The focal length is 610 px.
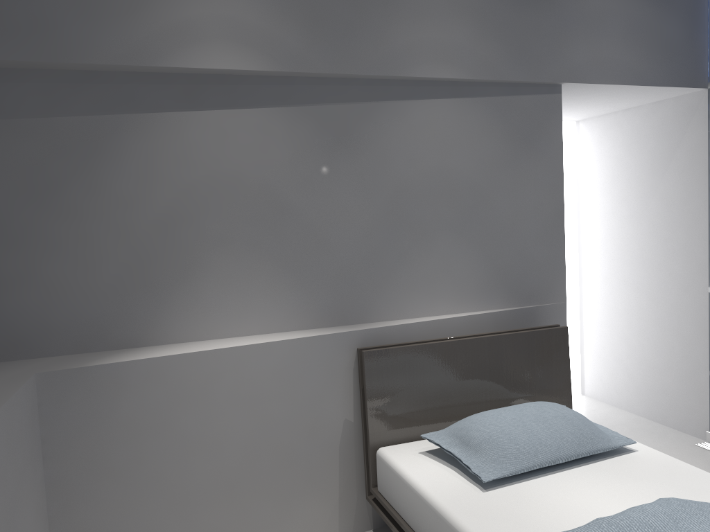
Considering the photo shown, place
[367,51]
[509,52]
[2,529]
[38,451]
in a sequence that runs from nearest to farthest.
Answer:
[2,529] < [38,451] < [367,51] < [509,52]

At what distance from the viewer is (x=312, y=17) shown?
8.44 feet

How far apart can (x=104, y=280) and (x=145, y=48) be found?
912mm

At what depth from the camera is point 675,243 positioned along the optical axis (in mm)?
3659

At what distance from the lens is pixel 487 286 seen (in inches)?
118

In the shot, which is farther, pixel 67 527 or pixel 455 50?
pixel 455 50

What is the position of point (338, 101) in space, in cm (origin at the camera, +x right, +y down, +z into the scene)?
(-7, -72, 271)

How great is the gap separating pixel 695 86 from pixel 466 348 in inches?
79.1

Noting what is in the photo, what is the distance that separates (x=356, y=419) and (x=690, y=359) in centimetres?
219

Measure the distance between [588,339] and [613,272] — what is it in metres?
0.57

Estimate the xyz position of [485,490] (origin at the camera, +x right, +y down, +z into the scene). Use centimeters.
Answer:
(45, 77, 211)

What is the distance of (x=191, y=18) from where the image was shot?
2403 mm

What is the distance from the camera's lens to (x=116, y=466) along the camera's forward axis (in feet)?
7.38

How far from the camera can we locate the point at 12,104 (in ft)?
7.54

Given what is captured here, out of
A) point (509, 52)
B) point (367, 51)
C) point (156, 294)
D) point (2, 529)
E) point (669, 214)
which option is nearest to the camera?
point (2, 529)

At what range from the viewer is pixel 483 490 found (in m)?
2.12

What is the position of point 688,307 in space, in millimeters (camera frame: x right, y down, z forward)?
(1955, 242, 3601)

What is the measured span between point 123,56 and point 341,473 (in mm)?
1902

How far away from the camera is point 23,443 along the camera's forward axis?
1.92 metres

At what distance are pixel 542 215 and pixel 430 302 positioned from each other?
74cm

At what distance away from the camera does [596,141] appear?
4.23m

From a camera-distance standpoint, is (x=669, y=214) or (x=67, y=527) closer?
(x=67, y=527)

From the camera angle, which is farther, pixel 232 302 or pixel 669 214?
pixel 669 214
